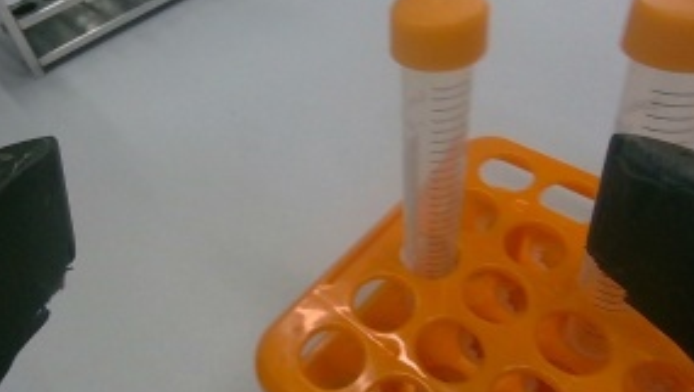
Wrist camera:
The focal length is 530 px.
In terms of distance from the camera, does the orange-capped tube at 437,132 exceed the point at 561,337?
no
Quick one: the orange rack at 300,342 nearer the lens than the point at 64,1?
yes
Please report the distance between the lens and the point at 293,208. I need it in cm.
Looks like 25.1 centimetres.
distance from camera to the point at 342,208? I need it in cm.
Somewhere near 24.9 centimetres.
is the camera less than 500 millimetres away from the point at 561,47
yes
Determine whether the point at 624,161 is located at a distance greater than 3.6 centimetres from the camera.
yes
